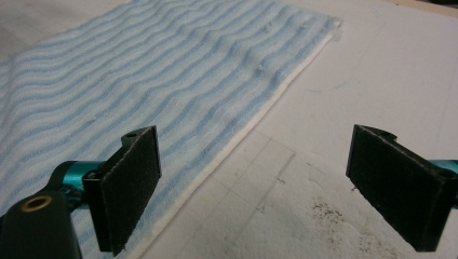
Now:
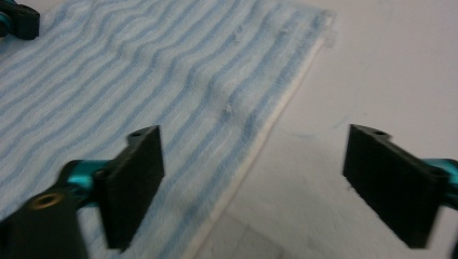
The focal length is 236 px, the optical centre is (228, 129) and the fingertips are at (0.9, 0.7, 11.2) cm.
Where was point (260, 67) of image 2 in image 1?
[284, 48]
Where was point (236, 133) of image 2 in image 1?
[264, 85]
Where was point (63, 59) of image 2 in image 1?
[135, 33]
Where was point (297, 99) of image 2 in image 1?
[310, 68]
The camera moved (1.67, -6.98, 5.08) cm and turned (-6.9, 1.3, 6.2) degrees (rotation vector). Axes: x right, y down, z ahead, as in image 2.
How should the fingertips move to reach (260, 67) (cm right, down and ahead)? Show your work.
Same point in image 1: (284, 48)
Lens distortion: small
With the camera's turn undone = (284, 48) rotated by (6.9, -1.3, -6.2) degrees = (270, 10)
Shift in y = 10 - 67 = -57 px
Pixels from centre = 10 - 129 = -119 px
Depth = (focal length * move down - pixels from centre * move ahead) / shift = (236 * (-6.98) - (-119) * 5.08) / (-57) = (-1647.28 - (-604.52)) / (-57) = -1042.76 / (-57) = 18.3 cm
Right of the camera = (x - centre x) * depth / focal length = (260 - 228) * 18.3 / 236 = 2.5 cm
Down from the camera = (y - centre y) * depth / focal length = (67 - 129) * 18.3 / 236 = -4.8 cm
From the fingertips = (right, down, depth) - fingertips = (2.5, -4.8, 18.3) - (0.9, 0.7, 11.2) = (1.6, -5.5, 7.1) cm
Between the fingers? no
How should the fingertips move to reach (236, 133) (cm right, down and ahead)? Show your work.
Same point in image 1: (264, 85)
Lens distortion: small
With the camera's turn undone = (264, 85) rotated by (6.9, -1.3, -6.2) degrees = (253, 52)
Shift in y = 52 - 133 = -81 px
Pixels from centre = 52 - 129 = -77 px
Depth = (focal length * move down - pixels from centre * move ahead) / shift = (236 * (-6.98) - (-77) * 5.08) / (-81) = (-1647.28 - (-391.16)) / (-81) = -1256.12 / (-81) = 15.5 cm
Right of the camera = (x - centre x) * depth / focal length = (236 - 228) * 15.5 / 236 = 0.5 cm
Down from the camera = (y - centre y) * depth / focal length = (133 - 129) * 15.5 / 236 = 0.3 cm
From the fingertips = (right, down, depth) - fingertips = (0.5, 0.3, 15.5) - (0.9, 0.7, 11.2) = (-0.4, -0.4, 4.3) cm
Between the fingers? no
